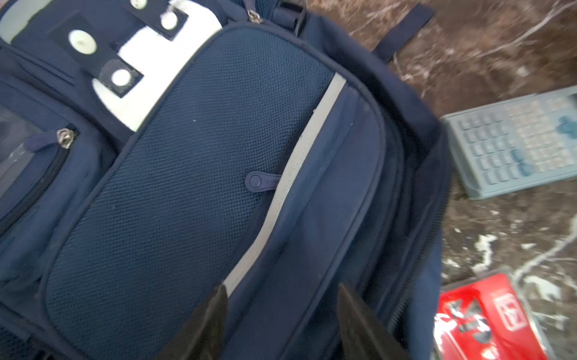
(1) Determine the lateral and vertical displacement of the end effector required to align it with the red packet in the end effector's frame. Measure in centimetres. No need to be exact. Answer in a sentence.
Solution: I'd say 17 centimetres to the right and 9 centimetres down.
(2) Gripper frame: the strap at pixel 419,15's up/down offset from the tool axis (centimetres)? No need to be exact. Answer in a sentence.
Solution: Offset is 15 centimetres up.
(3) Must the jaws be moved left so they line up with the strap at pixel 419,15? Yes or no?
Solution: no
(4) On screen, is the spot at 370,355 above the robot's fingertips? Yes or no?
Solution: No.
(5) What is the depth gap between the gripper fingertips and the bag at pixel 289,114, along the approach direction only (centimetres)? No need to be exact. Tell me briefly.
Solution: Still 9 centimetres.
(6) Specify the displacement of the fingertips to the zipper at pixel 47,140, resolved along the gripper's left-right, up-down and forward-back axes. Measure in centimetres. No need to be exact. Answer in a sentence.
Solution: Move the gripper 18 centimetres to the left, 4 centimetres up and 10 centimetres forward.
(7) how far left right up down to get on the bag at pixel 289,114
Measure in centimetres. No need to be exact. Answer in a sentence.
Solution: Move 1 centimetre to the right and 6 centimetres up.
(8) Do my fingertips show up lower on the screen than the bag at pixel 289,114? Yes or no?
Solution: Yes.
